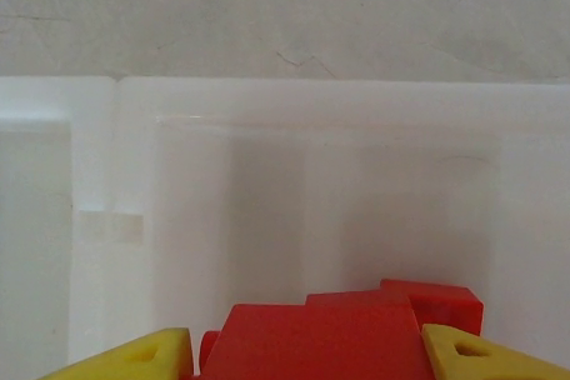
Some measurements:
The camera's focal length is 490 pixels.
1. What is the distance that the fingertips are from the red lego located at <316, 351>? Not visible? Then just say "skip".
Roughly 1.2 cm.
